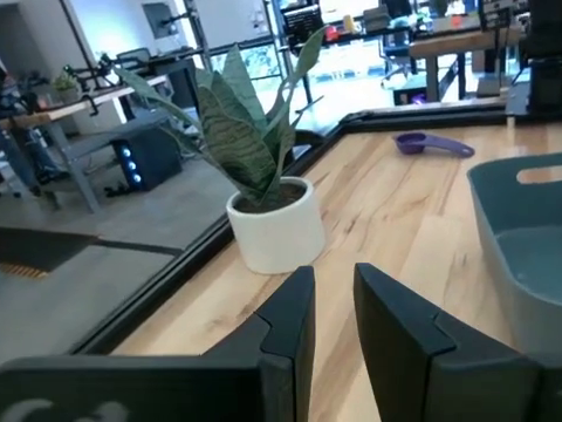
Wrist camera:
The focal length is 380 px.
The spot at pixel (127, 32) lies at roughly 448 cm from the camera.
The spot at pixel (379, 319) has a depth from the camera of 8 cm.
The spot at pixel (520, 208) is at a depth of 36 cm.
